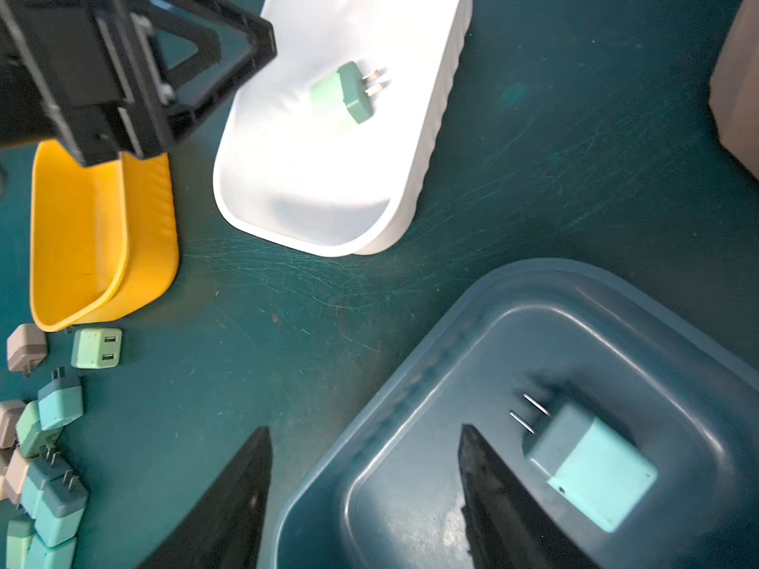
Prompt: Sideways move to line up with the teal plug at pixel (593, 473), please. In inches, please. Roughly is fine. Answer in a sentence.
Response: Compared with the fingertips, the teal plug at pixel (593, 473) sits off to the side by 5 inches right.

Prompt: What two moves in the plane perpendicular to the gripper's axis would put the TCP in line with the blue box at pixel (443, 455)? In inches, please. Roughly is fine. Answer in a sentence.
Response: The sideways and vertical offset from the gripper's axis to the blue box at pixel (443, 455) is 2 inches right and 4 inches down.

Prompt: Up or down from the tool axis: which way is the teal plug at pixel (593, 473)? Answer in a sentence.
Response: In gripper coordinates, the vertical direction toward the teal plug at pixel (593, 473) is down.

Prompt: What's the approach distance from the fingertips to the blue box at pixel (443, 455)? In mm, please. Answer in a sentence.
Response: The axial distance from the jaws to the blue box at pixel (443, 455) is 81 millimeters.

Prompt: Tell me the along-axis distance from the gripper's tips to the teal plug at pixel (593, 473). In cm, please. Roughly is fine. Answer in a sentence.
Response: Counting only the direction the gripper points, the teal plug at pixel (593, 473) is ahead of the jaw tips by 4 centimeters.

